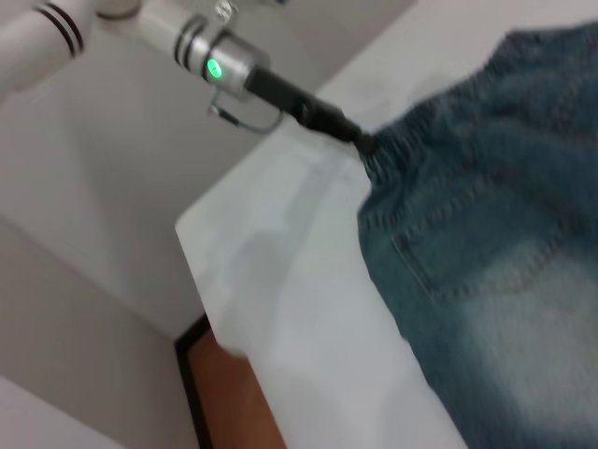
Of the point at (320, 380) and the point at (52, 207), which has the smaller depth?
[A] the point at (320, 380)
[B] the point at (52, 207)
A
Of the point at (150, 198) and the point at (490, 202), which has the smaller depth?
[A] the point at (150, 198)
[B] the point at (490, 202)
B
Of the point at (265, 431) and the point at (426, 265), which has the smaller depth?
[A] the point at (426, 265)
[B] the point at (265, 431)
A
Is the point at (174, 198) less than 1 meter from the camera?
[A] Yes
[B] No
B
How far does the point at (490, 202) sit from the point at (174, 198)?
[A] 0.83 meters
[B] 0.55 meters
[C] 1.26 meters
[D] 1.91 meters
C
